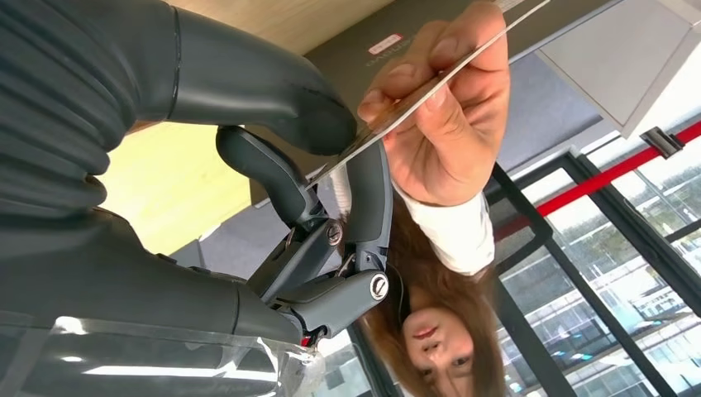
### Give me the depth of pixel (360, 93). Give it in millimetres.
346 mm

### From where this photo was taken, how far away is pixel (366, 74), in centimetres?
36.8 cm

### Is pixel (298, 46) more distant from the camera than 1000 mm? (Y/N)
N

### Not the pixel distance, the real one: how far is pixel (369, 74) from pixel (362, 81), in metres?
0.013 m

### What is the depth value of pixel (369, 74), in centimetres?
36.5 cm

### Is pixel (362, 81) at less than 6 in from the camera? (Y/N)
N

